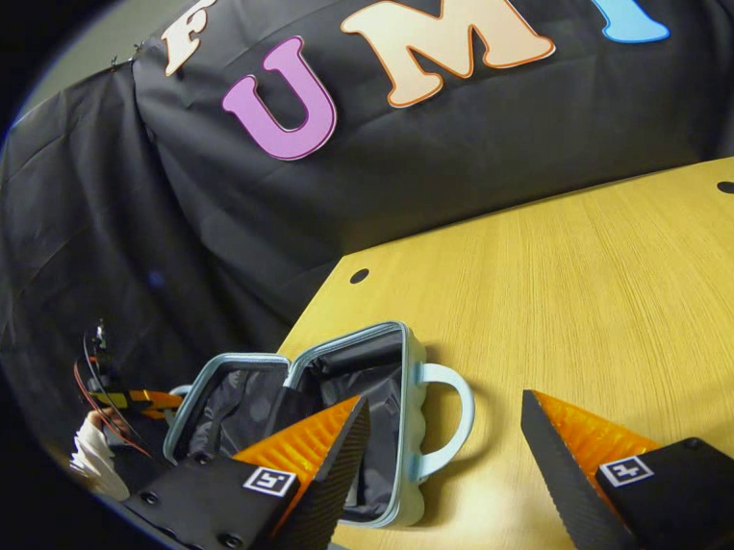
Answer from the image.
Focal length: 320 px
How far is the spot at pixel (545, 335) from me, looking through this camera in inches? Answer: 14.4 in
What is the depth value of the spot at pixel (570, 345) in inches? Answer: 12.9 in
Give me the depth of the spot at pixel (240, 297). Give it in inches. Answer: 39.4 in
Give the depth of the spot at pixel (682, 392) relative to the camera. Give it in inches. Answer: 7.0 in
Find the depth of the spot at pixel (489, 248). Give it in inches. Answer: 23.2 in
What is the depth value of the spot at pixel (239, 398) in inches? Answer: 19.8 in
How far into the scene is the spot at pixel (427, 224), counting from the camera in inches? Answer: 29.0 in
